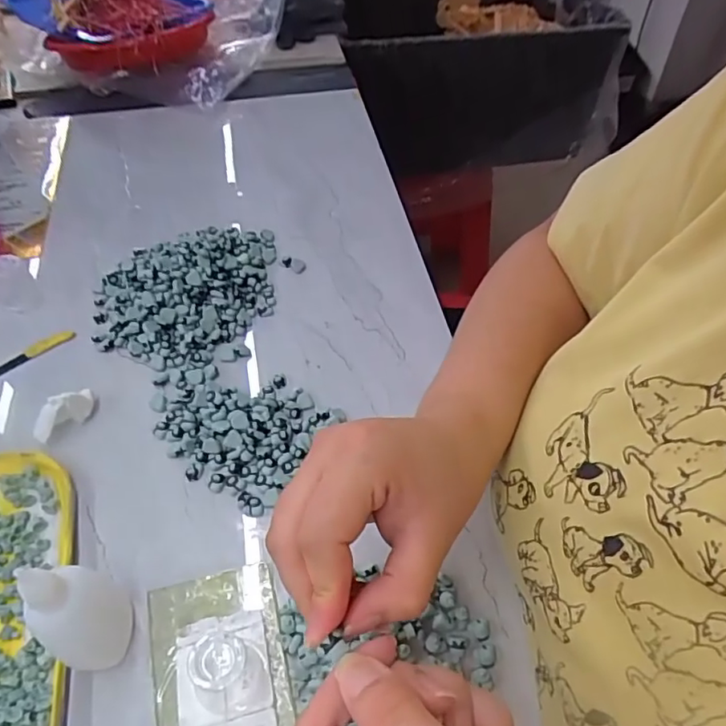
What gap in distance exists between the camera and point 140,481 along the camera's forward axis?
0.375m

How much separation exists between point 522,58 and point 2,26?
779 millimetres

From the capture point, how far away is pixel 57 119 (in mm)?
688

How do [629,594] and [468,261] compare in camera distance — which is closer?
[629,594]

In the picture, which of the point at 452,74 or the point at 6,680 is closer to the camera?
the point at 6,680

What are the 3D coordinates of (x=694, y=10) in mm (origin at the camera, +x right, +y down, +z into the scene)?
(1185, -1230, 2144)

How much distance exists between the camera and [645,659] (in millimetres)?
194

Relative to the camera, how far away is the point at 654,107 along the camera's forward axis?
90.18 inches

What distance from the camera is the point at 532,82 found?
3.454ft

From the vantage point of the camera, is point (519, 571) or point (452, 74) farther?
point (452, 74)

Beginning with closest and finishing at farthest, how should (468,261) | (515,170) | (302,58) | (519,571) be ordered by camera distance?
(519,571), (302,58), (515,170), (468,261)

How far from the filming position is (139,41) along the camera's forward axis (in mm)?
690

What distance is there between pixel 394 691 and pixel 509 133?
3.650 ft

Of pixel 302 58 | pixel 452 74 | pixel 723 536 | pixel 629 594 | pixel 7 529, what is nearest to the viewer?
pixel 723 536

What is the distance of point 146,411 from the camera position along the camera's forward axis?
0.411m

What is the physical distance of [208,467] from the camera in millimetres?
375

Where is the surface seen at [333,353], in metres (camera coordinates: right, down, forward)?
(-0.022, -0.004, 0.445)

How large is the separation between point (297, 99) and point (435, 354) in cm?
42.6

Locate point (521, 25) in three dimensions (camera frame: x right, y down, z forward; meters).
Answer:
(0.304, -0.627, 1.156)

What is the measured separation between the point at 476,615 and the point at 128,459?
0.251 meters

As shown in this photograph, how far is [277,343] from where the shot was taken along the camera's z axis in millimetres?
449

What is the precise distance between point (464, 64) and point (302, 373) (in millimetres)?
784

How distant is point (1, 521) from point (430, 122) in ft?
3.133
